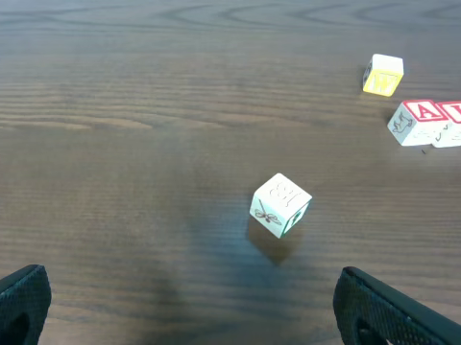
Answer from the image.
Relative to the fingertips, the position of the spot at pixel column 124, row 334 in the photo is lower.
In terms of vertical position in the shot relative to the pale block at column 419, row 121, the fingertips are further down.
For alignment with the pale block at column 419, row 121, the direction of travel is right.
